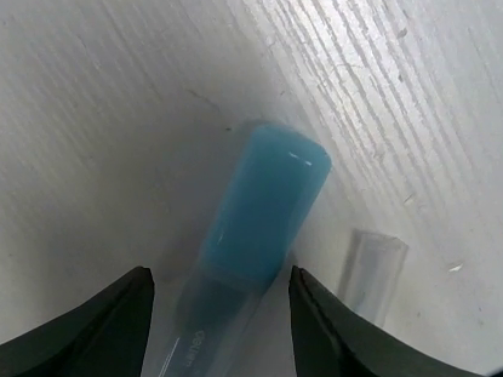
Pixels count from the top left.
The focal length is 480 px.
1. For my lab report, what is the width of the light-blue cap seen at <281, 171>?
24 millimetres
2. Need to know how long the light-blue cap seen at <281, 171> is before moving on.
47 millimetres
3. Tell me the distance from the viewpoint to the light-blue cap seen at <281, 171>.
134 millimetres
